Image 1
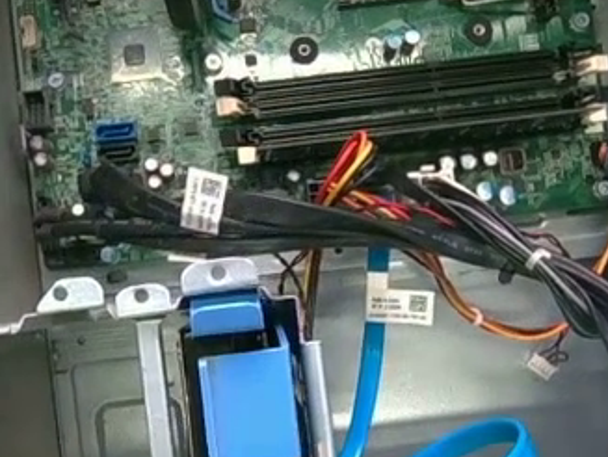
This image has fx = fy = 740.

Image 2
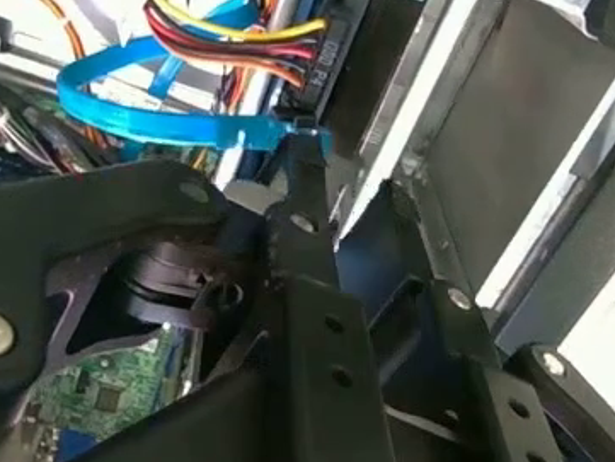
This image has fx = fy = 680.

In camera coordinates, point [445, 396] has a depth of 0.103 meters.
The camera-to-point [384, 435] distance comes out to 0.076 meters.
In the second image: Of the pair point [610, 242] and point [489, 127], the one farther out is point [489, 127].
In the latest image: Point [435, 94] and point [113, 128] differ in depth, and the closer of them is point [113, 128].
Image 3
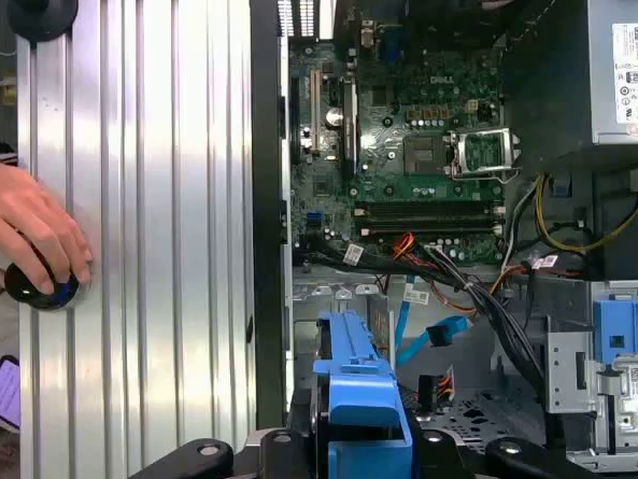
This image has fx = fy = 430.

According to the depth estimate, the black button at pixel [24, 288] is 0.422 meters from the camera.
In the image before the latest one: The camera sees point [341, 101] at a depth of 0.175 meters.
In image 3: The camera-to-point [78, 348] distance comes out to 0.473 meters.
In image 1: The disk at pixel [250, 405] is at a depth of 0.166 meters.
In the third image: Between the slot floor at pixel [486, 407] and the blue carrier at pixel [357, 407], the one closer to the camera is the blue carrier.
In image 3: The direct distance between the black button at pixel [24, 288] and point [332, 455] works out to 0.435 meters.
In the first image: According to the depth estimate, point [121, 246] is 0.304 meters from the camera.
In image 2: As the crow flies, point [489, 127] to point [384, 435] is 0.221 meters.
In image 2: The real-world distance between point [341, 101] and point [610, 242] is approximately 0.077 meters.
